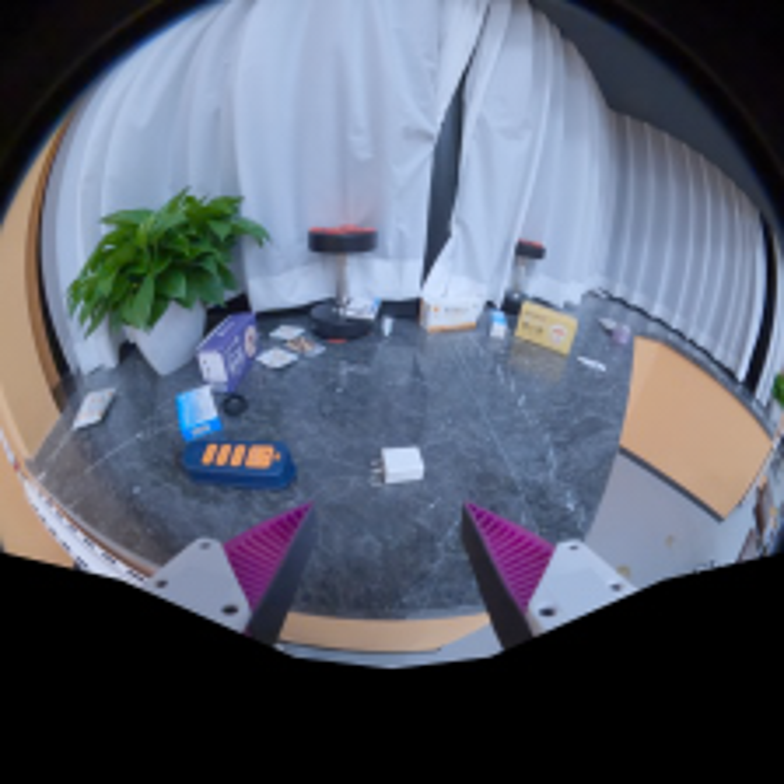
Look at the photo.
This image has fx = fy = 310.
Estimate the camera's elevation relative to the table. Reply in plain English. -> The lens's height over the table is 33.9 centimeters.
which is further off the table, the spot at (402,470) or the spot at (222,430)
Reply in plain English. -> Of the spot at (402,470) and the spot at (222,430), the spot at (402,470) is higher.
